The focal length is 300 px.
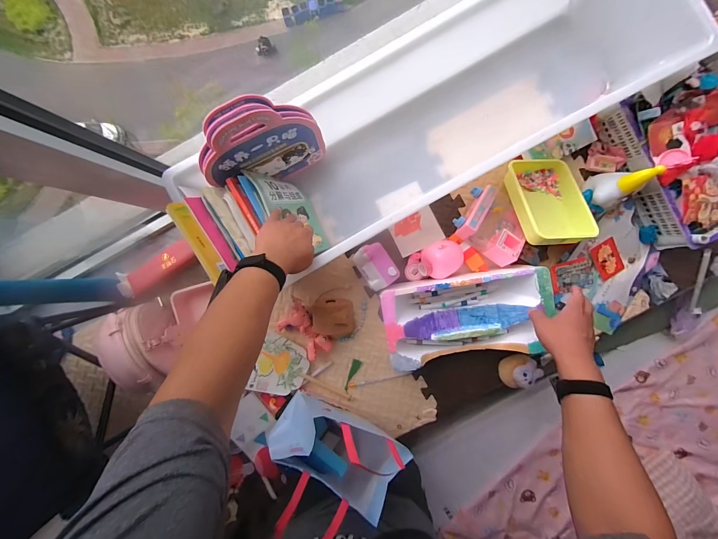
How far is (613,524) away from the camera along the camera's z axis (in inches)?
14.71

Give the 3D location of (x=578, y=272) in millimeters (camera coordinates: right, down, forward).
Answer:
(513, 8, 710)

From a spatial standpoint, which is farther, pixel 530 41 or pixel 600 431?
pixel 530 41

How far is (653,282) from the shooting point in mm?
714

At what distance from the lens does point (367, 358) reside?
747 mm

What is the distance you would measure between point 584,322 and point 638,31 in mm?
602

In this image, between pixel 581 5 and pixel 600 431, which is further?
pixel 581 5

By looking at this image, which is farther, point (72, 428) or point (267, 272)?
point (72, 428)

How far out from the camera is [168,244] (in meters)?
0.75

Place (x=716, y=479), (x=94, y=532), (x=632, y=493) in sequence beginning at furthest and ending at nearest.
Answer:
1. (x=716, y=479)
2. (x=632, y=493)
3. (x=94, y=532)

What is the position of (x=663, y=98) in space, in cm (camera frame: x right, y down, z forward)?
(62.1, -34.9, 62.1)

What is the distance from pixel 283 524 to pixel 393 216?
0.50 metres

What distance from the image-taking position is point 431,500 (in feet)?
3.04

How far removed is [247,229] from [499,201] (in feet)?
1.84

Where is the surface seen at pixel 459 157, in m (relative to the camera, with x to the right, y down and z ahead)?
(0.230, -0.254, 0.692)

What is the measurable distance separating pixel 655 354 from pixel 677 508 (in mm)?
432

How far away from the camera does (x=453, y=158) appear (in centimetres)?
69.7

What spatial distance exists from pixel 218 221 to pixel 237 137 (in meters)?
0.15

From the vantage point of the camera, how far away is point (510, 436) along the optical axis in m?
0.90

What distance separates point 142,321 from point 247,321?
0.43 meters

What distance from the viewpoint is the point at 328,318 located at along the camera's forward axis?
67.8cm

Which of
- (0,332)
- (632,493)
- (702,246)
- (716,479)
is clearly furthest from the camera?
(716,479)

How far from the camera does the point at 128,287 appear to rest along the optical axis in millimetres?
728
